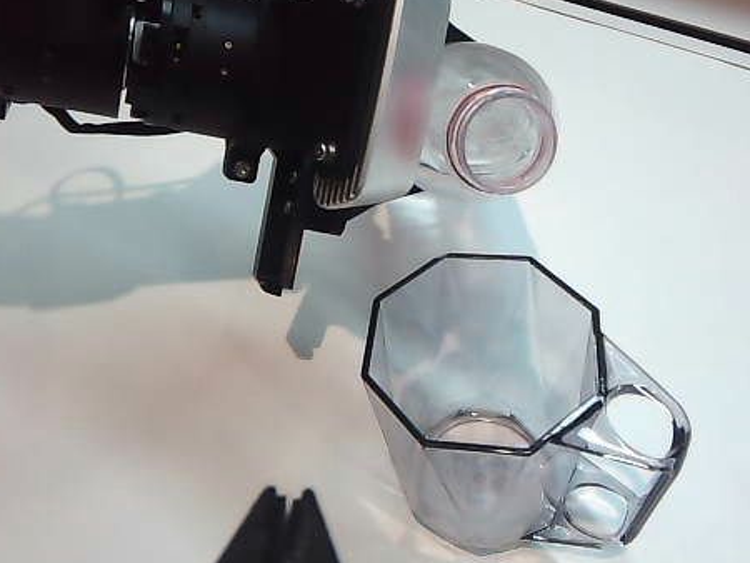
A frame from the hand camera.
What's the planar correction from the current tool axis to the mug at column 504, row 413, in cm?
right 6.9 cm and down 17.1 cm
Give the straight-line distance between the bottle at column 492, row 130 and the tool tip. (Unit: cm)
around 17.0 cm
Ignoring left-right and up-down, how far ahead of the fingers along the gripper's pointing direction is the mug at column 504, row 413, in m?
around 0.189 m
